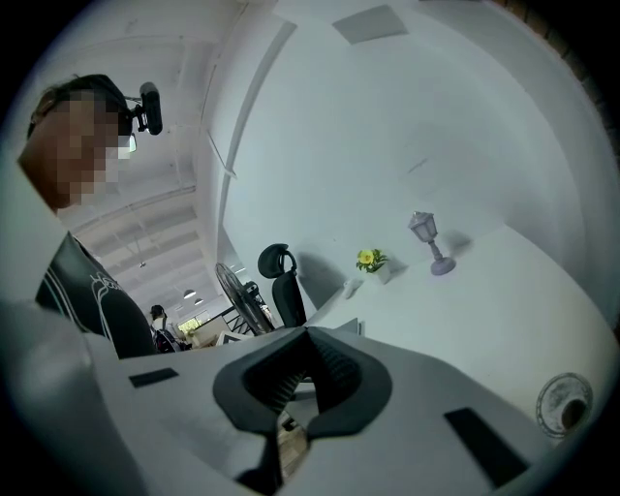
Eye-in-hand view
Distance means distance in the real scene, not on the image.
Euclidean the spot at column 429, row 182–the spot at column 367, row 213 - 10in
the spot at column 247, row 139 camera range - 35in
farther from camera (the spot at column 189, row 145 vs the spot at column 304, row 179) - the spot at column 189, row 145
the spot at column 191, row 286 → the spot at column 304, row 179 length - 231in
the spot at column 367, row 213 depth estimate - 22in
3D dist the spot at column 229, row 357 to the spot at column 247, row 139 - 50in
